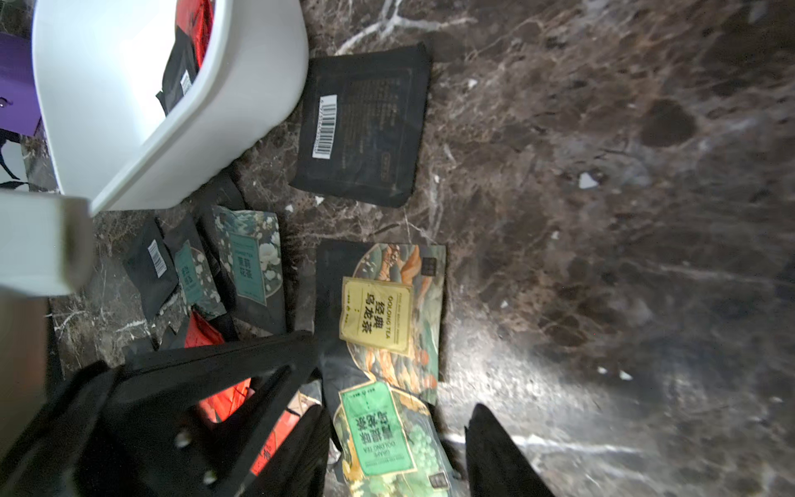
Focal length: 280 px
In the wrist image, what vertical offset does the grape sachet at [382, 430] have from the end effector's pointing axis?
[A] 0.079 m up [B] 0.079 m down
[B] 0.079 m down
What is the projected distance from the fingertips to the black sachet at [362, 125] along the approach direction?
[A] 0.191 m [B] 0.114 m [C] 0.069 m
[B] 0.114 m
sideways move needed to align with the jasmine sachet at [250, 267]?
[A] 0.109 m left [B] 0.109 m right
[A] 0.109 m left
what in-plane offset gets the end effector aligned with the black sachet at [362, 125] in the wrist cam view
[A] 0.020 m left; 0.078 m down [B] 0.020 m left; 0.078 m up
[B] 0.020 m left; 0.078 m up
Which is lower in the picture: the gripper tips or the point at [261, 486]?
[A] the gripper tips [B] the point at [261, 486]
[B] the point at [261, 486]
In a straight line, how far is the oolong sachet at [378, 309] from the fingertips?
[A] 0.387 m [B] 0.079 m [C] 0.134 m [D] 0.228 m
[B] 0.079 m
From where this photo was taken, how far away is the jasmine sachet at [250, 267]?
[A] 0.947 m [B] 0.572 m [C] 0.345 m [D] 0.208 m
[D] 0.208 m
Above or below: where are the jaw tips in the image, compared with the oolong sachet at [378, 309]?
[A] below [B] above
[A] below
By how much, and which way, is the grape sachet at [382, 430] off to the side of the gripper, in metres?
0.008 m left
